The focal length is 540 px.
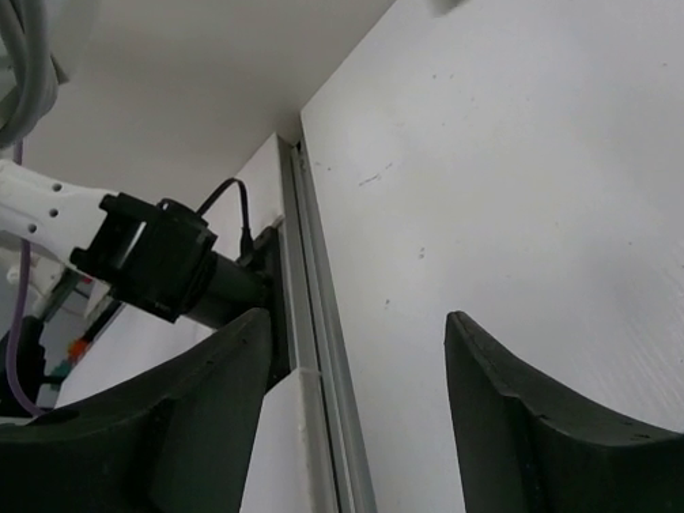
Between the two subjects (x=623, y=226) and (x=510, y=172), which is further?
(x=510, y=172)

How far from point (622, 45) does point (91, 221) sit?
384 millimetres

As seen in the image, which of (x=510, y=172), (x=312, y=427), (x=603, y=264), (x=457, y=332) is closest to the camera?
(x=457, y=332)

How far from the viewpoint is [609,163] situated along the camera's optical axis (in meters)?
0.28

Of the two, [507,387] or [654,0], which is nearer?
[507,387]

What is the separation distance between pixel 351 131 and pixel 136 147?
31.1 centimetres

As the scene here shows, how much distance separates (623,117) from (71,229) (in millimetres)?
382

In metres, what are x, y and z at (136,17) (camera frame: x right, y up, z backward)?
(-0.227, 0.266, -0.601)

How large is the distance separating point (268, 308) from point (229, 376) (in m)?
0.37

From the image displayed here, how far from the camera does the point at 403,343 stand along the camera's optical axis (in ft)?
1.10

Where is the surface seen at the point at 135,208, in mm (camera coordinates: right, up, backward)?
(-156, 36, -413)

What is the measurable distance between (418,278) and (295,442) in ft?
0.45

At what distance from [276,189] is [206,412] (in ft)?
1.71

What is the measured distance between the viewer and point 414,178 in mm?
414

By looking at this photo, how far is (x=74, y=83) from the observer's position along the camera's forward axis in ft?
2.07

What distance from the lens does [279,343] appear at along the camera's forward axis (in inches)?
17.26

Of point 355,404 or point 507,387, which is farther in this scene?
point 355,404

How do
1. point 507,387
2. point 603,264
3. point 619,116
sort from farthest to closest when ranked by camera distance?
point 619,116
point 603,264
point 507,387

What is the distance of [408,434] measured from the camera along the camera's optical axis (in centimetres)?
29.6

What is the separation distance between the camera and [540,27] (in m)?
0.38

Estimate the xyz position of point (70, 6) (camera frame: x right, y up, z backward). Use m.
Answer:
(-0.065, 0.060, -0.130)

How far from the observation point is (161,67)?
0.64 metres

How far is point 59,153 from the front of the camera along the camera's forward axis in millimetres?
684
